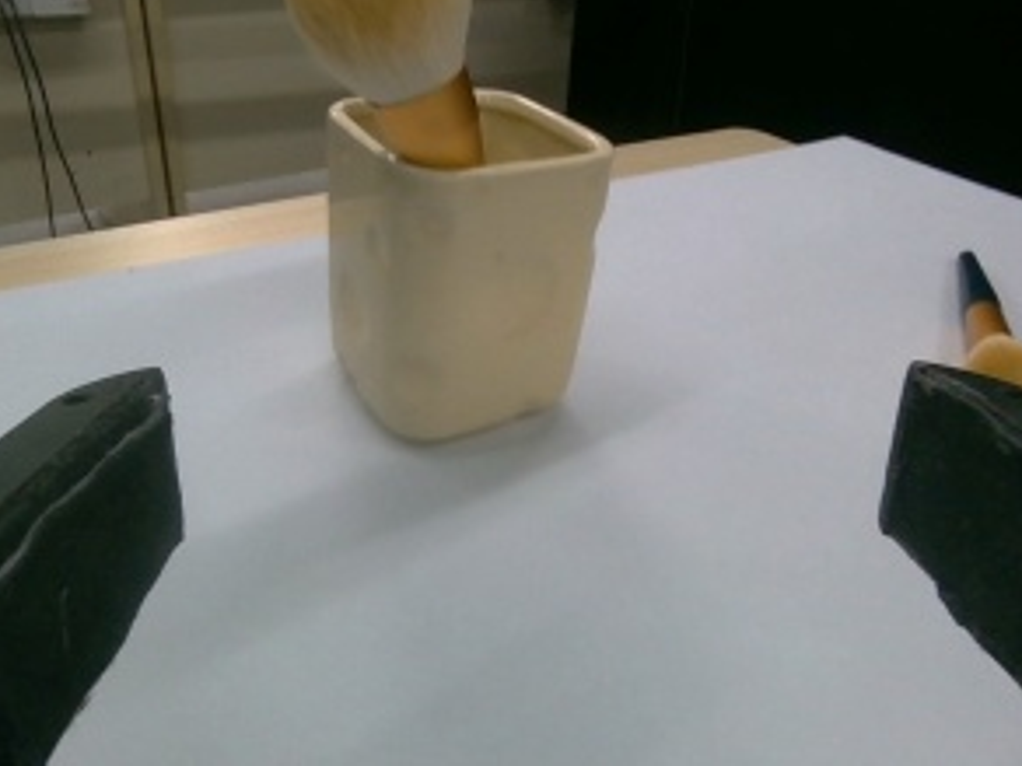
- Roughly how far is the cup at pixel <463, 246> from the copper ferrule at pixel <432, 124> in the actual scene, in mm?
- They're about 39mm apart.
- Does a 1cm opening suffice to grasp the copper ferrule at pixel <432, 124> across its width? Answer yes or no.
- no
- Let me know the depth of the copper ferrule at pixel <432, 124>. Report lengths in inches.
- The copper ferrule at pixel <432, 124> sits about 8.5in away.
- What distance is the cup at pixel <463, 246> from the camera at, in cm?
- The cup at pixel <463, 246> sits about 23.7cm away.
